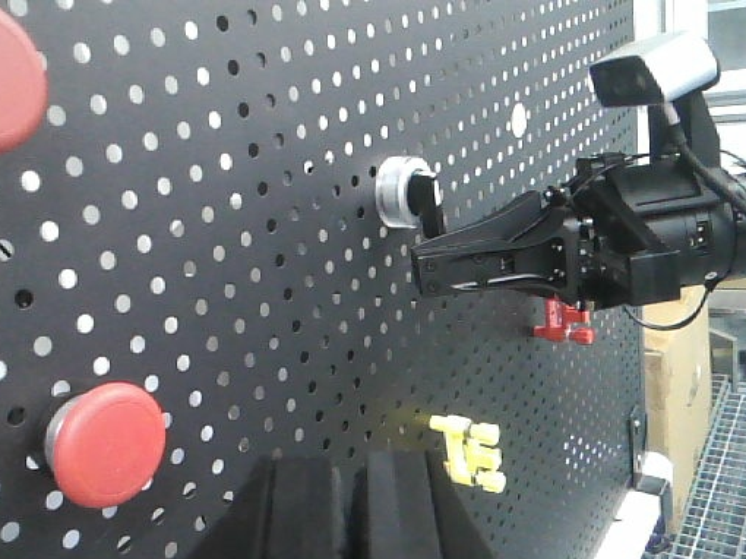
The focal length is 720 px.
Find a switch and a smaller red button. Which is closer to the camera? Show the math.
Switch: pixel (408, 192), depth ≈ 36.0 cm
Smaller red button: pixel (106, 442), depth ≈ 23.2 cm
Compare the depths: 23.2 < 36.0
Closer: smaller red button
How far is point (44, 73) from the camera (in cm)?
20.1
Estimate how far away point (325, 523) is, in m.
0.088
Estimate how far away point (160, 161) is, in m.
0.255
